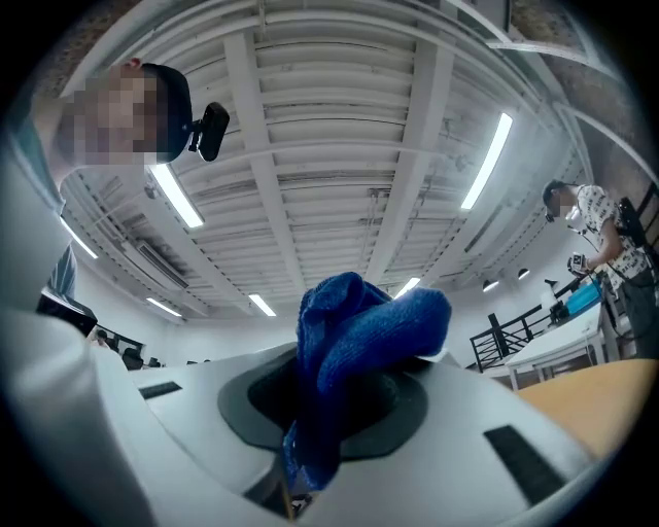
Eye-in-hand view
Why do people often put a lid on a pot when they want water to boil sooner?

A lid traps heat and steam, so the water heats up faster.

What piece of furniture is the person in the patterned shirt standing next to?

The person is standing next to a white table.

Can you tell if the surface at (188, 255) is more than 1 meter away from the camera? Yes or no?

Yes

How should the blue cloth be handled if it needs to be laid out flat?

Hold it by two corners, let it hang loose, and lower it slowly onto a clear surface so it doesn't bunch up.

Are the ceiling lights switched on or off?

The ceiling lights are switched on.

